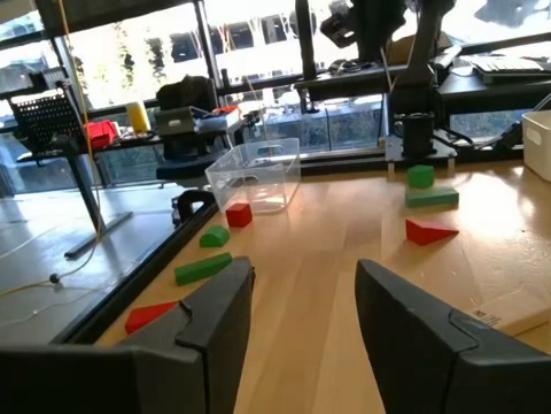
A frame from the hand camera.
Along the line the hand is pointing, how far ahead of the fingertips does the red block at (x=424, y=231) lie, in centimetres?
About 33.1 cm.
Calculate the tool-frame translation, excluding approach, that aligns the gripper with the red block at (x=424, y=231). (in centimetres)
Go 18.0 cm to the right and 12.6 cm down.
